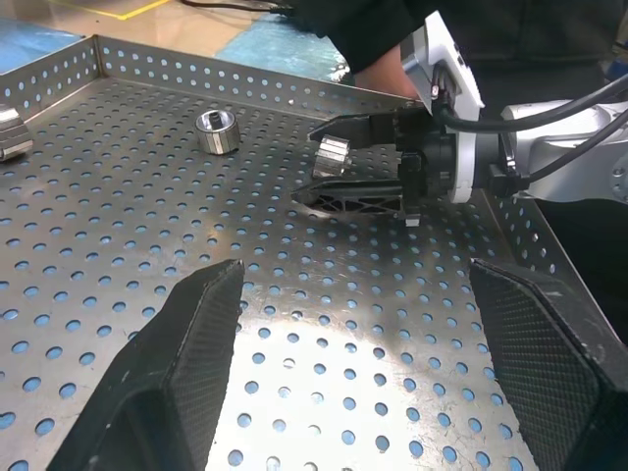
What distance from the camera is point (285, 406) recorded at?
6.59 inches

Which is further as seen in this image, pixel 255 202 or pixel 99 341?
pixel 255 202

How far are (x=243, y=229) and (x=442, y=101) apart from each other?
140 mm

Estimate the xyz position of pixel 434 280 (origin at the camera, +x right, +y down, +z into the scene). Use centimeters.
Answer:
(7.7, 2.7, 24.2)

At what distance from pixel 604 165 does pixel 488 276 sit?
0.181 m

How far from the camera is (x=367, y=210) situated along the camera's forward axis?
0.870 feet

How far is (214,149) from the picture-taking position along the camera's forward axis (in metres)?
0.307

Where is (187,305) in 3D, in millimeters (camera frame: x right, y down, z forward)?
(-24, 13, 74)

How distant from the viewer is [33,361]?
0.161m

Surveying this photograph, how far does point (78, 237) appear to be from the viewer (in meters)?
0.220

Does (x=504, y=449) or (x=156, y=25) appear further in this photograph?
(x=156, y=25)

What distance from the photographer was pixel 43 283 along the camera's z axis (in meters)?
0.192

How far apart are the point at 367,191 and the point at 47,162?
0.226 metres

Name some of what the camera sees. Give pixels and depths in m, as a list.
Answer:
- roller [334,156]: 0.292 m

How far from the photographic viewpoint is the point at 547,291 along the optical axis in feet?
0.245

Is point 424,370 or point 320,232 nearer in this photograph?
point 424,370

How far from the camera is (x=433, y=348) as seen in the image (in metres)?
0.202

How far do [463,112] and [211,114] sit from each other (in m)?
0.195
